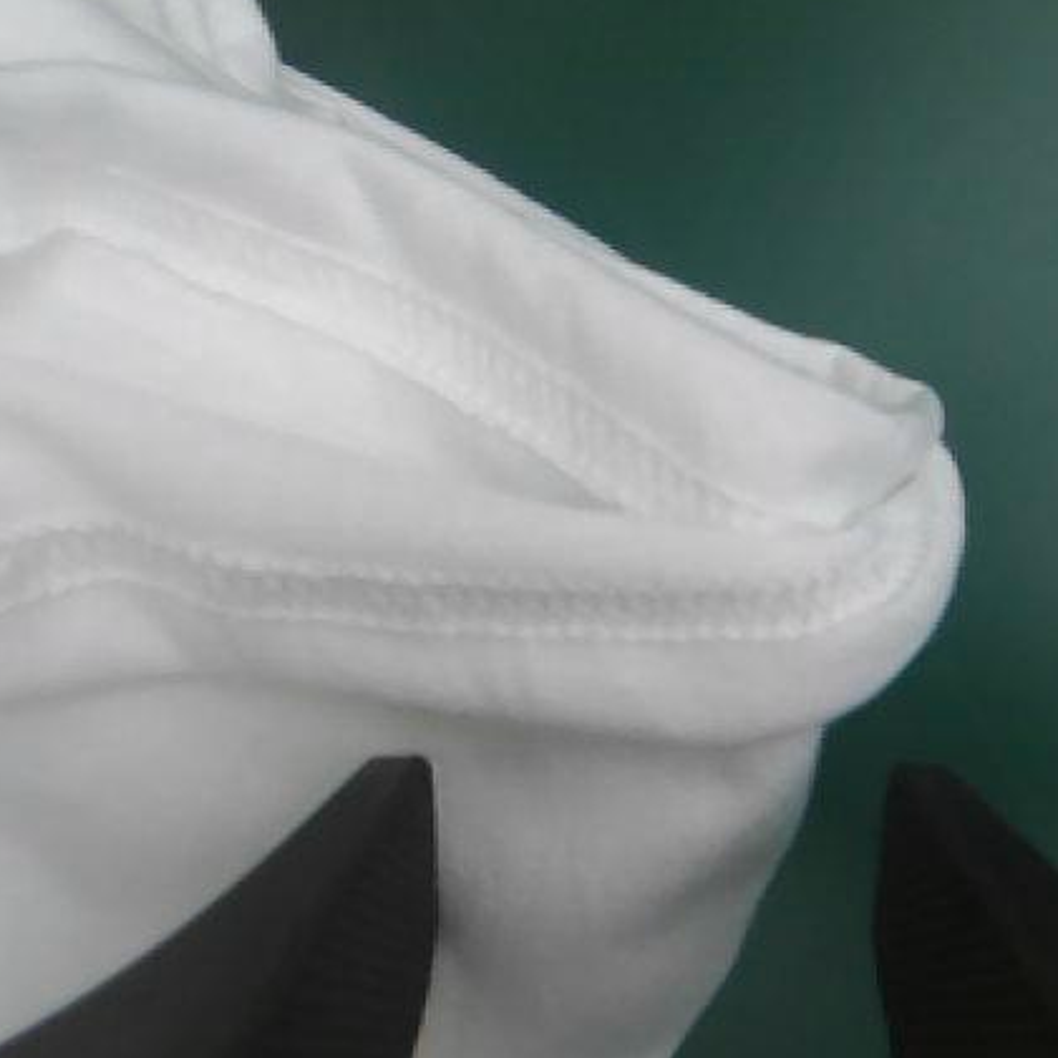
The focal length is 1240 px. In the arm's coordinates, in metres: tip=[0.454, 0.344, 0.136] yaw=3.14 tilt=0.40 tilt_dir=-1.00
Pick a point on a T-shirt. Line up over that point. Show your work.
T-shirt: at (290, 482)
Where the gripper would land: (666, 836)
Gap right in the picture: about -0.038 m
Gap up in the picture: about 0.036 m
Picture right, in the arm's axes = (cos(yaw), sin(yaw)) = (cos(3.14), sin(3.14)) = (-1.000, 0.002)
Picture up, in the arm's axes = (-sin(yaw), cos(yaw)) = (-0.002, -1.000)
Move = gap right * picture right + gap up * picture up = -0.038 * (-1.000, 0.002) + 0.036 * (-0.002, -1.000) = (0.038, -0.036) m
New position = tip + move = (0.454, 0.344) + (0.038, -0.036) = (0.492, 0.308) m
Length of the move = sqrt(0.038^2 + (-0.036)^2) = 0.052 m
Lined up before the move (within 0.02 m)? 0.052 >= 0.02, so no
